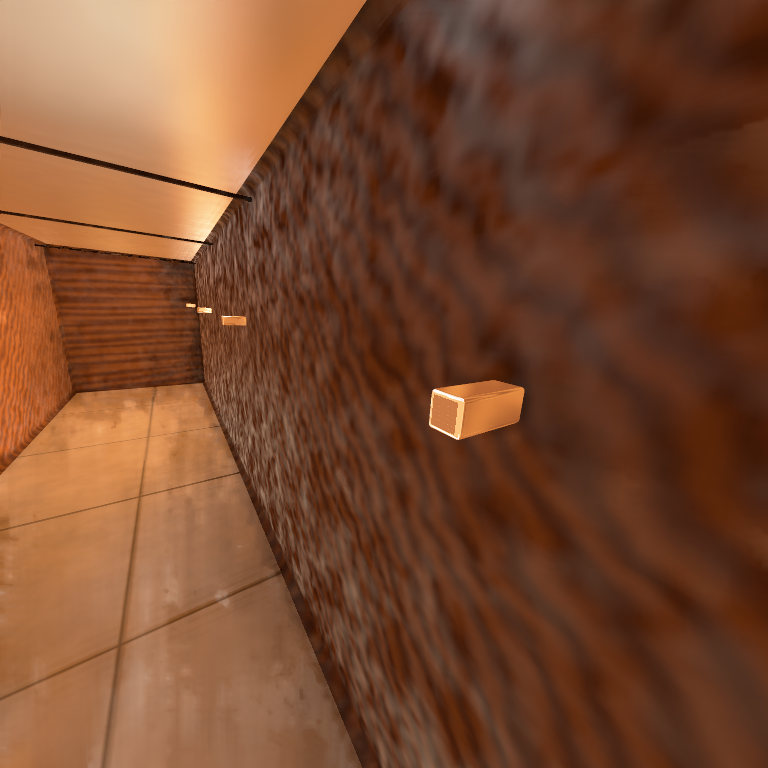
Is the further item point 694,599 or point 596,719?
point 596,719

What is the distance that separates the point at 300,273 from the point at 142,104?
282 mm

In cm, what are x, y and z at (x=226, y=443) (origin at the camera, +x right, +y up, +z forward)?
(-68.8, -26.0, 129.8)

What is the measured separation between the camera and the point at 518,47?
0.167 metres

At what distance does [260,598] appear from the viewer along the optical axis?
627mm

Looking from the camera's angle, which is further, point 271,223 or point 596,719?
point 271,223

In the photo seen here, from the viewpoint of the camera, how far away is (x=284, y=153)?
1.542 feet

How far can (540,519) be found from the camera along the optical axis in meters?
0.183

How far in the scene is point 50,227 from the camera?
119.7cm

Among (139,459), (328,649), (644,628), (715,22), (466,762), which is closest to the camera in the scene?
(715,22)

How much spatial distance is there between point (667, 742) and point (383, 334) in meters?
0.303

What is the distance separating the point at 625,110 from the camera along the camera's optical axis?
13.2 centimetres

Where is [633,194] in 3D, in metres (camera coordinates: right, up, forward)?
(0.112, 0.085, 0.133)

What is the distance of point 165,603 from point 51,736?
196mm

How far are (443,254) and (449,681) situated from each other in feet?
1.208

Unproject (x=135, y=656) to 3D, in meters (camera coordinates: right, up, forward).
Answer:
(-0.430, -0.471, 0.514)

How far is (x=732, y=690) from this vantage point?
0.401 feet

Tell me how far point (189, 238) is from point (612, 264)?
5.100 ft

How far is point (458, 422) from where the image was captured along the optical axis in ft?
0.430

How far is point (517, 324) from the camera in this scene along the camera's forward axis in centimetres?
18.3

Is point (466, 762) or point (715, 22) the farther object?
point (466, 762)

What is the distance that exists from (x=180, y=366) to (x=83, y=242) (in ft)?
2.804

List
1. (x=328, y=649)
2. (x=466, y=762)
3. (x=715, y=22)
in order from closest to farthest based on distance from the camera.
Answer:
(x=715, y=22) < (x=466, y=762) < (x=328, y=649)
